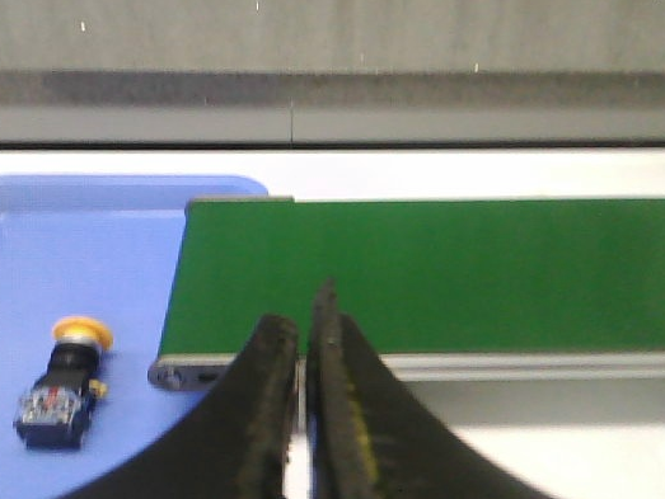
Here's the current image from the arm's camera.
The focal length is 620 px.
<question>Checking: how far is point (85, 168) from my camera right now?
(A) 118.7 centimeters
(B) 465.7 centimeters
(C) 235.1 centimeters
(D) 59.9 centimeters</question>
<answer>(D)</answer>
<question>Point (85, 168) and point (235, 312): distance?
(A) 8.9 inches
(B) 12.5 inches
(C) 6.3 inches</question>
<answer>(B)</answer>
